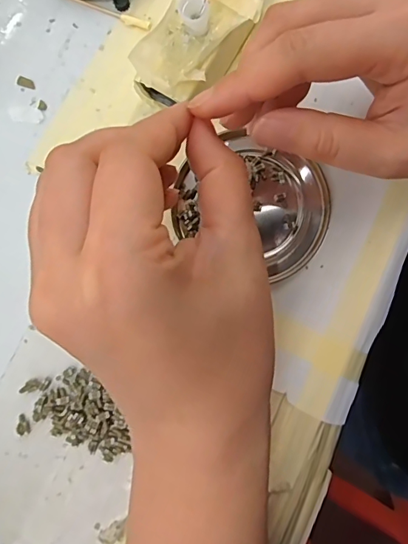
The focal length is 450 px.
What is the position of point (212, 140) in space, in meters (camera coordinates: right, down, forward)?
(0.003, -0.049, 0.162)

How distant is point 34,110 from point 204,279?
0.554ft

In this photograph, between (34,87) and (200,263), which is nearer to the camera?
(200,263)

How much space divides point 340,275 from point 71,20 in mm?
208

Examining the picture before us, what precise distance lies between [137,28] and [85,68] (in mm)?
37

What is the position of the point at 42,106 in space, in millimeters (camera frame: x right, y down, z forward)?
(-90, -93, 249)

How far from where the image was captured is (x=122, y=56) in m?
0.243

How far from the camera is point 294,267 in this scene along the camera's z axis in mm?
231

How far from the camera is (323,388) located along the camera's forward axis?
0.764 feet

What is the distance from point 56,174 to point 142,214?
0.033 meters

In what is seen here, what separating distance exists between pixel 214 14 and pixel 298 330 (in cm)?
16.3

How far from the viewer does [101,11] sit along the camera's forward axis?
0.242 m

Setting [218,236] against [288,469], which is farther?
[288,469]

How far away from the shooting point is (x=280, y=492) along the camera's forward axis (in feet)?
0.752

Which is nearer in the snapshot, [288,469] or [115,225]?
[115,225]

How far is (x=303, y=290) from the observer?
0.231 m

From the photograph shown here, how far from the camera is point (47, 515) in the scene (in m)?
0.251

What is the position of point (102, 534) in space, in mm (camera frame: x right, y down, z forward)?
(-44, 116, 249)

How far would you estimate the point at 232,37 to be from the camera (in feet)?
0.667

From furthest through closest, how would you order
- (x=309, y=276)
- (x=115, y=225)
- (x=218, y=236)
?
(x=309, y=276), (x=218, y=236), (x=115, y=225)

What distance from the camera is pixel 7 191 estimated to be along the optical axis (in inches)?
9.97

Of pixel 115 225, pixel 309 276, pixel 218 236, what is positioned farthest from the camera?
pixel 309 276

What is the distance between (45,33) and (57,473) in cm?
23.0
